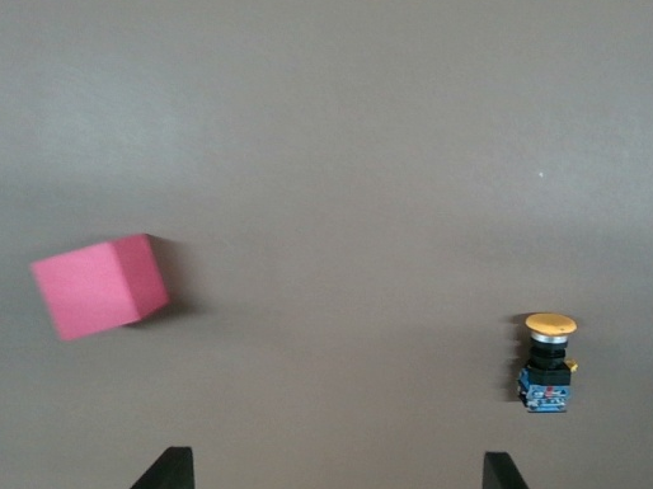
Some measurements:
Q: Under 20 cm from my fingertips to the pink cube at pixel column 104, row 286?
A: No.
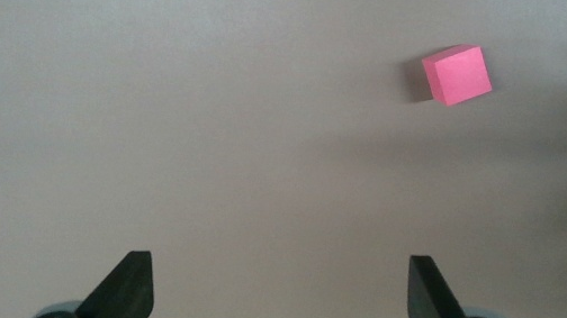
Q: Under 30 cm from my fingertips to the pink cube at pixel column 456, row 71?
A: No.
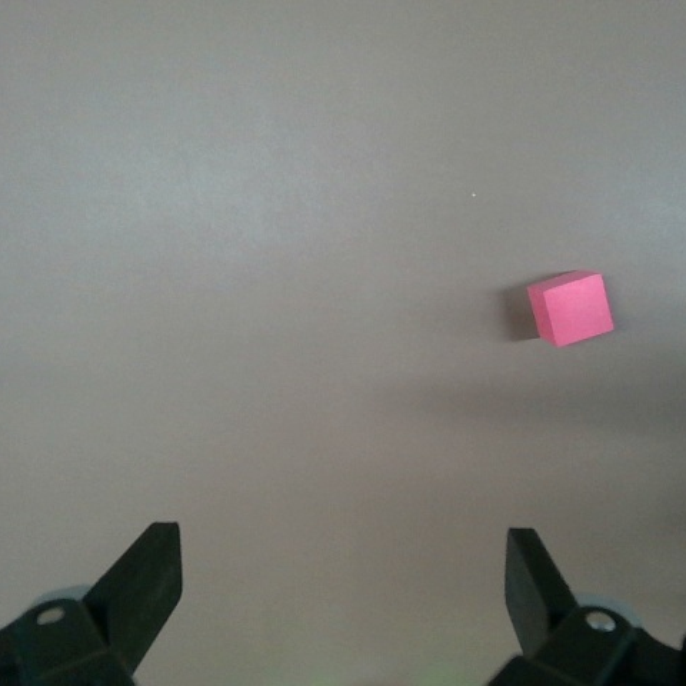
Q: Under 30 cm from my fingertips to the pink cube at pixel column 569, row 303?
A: No.
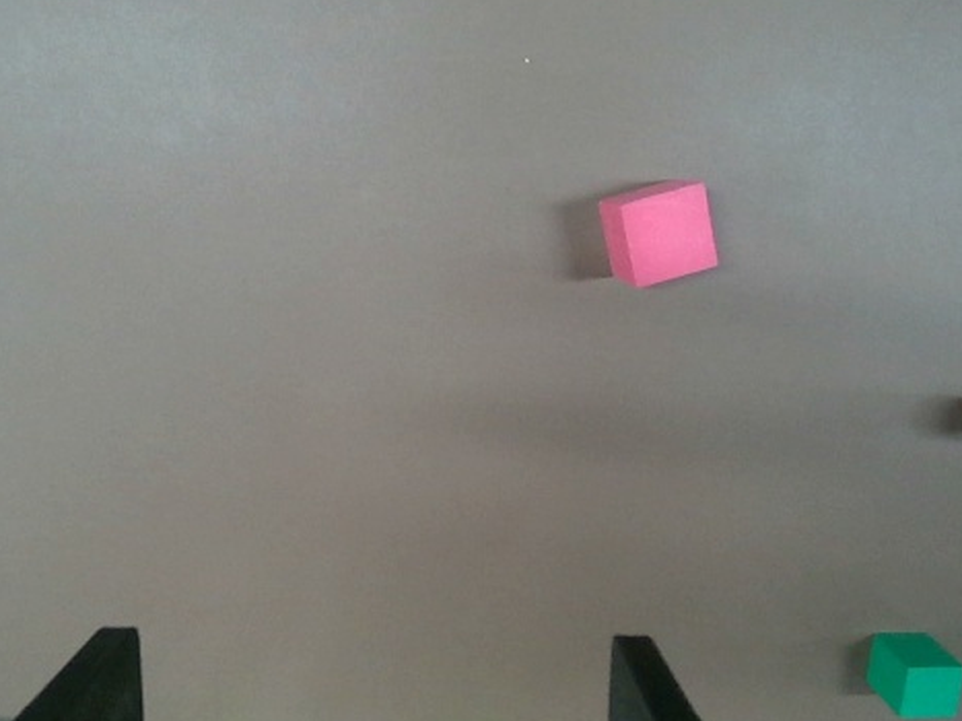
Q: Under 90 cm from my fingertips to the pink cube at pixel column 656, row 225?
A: Yes.
